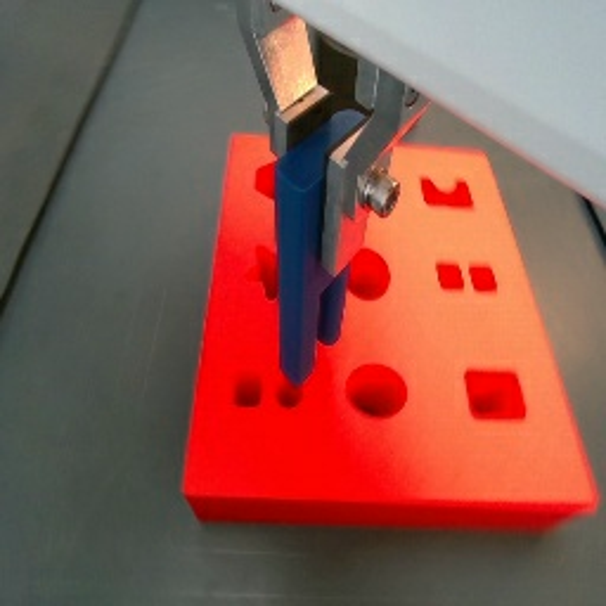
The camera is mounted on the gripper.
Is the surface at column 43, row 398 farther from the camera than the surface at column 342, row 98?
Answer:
No.
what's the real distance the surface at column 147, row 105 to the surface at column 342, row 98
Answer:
218 millimetres.
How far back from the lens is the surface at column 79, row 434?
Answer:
253 millimetres.
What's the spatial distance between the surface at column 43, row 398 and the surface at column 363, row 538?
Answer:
233 millimetres.
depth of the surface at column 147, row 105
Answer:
416 millimetres.
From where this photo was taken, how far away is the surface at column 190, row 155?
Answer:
384 millimetres.
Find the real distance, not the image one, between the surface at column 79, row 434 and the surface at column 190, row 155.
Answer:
229 millimetres.
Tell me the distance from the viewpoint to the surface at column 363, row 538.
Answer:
234 millimetres.
